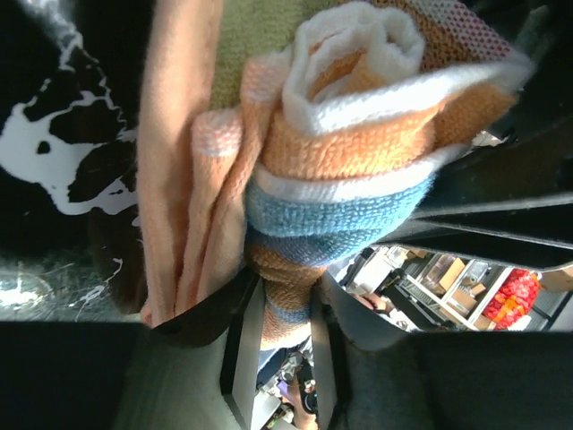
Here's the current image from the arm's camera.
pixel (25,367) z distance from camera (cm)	3.1
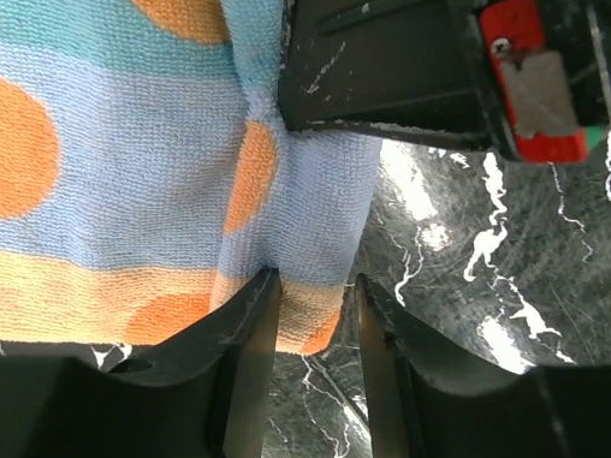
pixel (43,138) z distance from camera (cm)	13.3
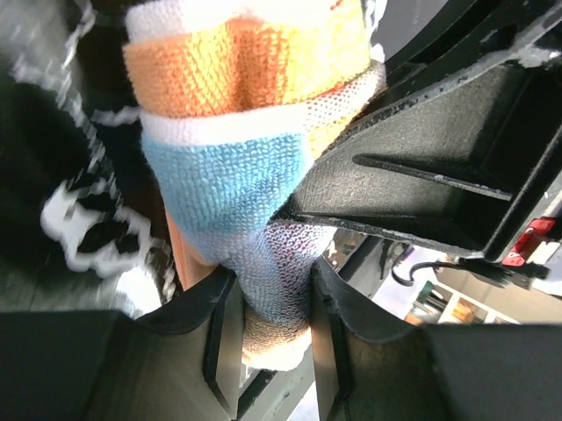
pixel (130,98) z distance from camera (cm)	9.5
